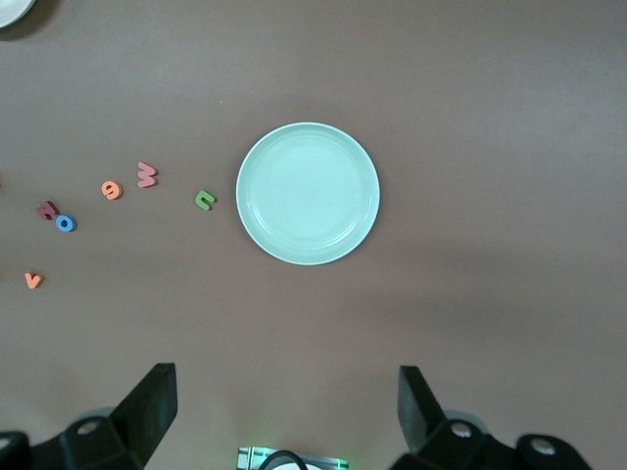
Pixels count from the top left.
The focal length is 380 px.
Give me the width of the pale green plate @ [307, 193], please. Use mm.

roughly 198 mm

Depth estimate for the pale green plate @ [307, 193], please. Use mm.

roughly 544 mm

